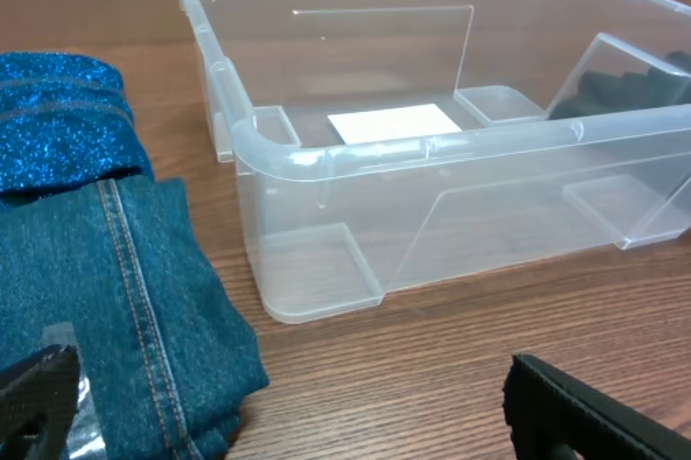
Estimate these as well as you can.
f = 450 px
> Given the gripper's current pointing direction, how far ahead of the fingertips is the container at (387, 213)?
12.4 centimeters.
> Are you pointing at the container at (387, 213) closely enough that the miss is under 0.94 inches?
No.
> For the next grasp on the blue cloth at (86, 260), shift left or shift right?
Left.
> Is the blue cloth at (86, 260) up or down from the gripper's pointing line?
Down.
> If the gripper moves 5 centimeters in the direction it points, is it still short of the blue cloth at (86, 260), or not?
Yes.
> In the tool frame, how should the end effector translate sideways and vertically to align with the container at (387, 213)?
Right 4.8 centimeters and down 2.2 centimeters.
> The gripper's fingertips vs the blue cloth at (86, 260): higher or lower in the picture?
Lower.
